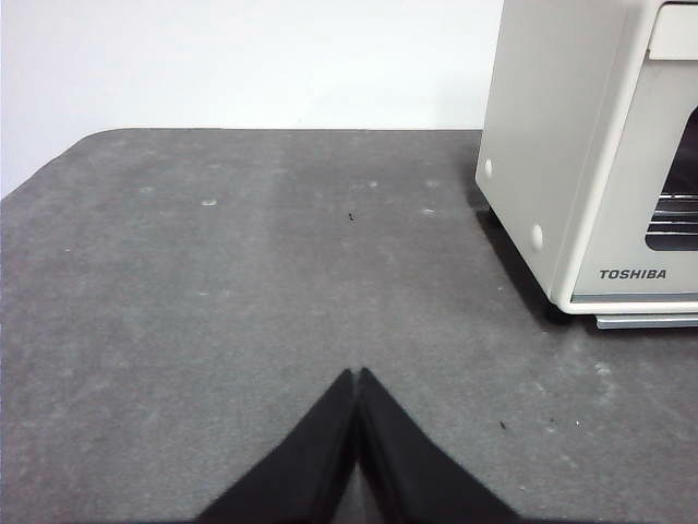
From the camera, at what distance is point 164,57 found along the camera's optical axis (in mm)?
645

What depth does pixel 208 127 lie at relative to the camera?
2.280 feet

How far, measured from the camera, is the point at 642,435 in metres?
0.263

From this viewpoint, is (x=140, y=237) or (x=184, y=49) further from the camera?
(x=184, y=49)

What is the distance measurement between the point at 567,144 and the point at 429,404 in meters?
0.169

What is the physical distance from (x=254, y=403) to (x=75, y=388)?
0.104m

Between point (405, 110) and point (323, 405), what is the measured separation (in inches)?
25.66

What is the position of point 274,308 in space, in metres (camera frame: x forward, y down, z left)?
(0.349, 0.032, 0.059)

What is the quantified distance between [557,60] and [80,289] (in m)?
0.359

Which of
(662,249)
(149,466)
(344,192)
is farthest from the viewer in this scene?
(344,192)

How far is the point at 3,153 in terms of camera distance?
2.280 feet

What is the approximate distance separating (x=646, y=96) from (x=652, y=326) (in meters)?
0.155

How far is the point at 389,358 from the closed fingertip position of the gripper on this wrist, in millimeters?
189

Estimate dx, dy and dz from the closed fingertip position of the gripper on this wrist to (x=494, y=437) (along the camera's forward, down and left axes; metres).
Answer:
(0.138, 0.062, -0.071)

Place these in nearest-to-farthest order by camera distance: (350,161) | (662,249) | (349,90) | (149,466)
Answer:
(149,466)
(662,249)
(350,161)
(349,90)

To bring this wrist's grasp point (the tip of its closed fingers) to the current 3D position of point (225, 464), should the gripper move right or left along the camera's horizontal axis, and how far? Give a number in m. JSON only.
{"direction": "left", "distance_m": 0.066}

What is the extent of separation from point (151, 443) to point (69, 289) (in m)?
0.169

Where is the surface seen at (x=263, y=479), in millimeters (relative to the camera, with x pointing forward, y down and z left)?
(76, 33, 14)

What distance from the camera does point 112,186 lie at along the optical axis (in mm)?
527

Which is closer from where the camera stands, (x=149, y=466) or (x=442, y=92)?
(x=149, y=466)

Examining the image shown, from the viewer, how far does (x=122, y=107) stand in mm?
674

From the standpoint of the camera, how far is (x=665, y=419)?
10.71 inches

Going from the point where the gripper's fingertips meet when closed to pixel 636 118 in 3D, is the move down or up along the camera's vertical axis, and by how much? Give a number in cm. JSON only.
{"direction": "up", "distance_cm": 10.0}

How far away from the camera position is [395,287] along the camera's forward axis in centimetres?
37.5

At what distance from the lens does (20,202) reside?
490mm

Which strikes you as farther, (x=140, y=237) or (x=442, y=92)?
(x=442, y=92)

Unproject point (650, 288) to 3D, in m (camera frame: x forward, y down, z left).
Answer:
(0.305, 0.016, -0.179)
